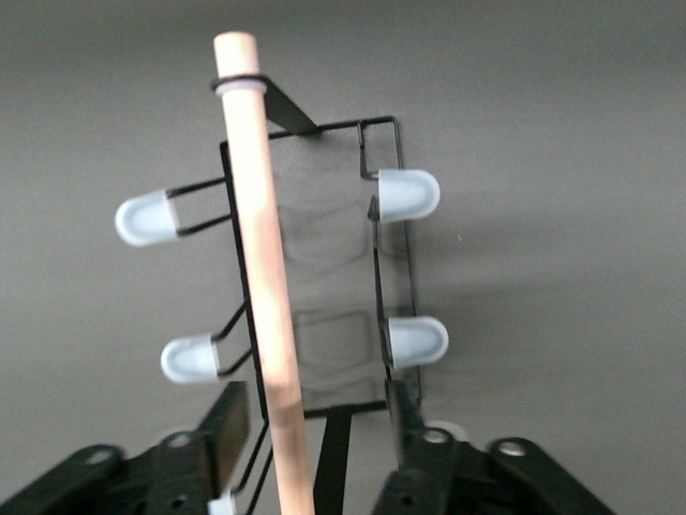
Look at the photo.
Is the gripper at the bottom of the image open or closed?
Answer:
The gripper is open.
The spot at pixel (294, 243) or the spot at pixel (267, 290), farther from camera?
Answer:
the spot at pixel (294, 243)
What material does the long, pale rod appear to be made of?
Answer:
Light-coloured wood
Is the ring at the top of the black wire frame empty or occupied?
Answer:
Occupied by a rod
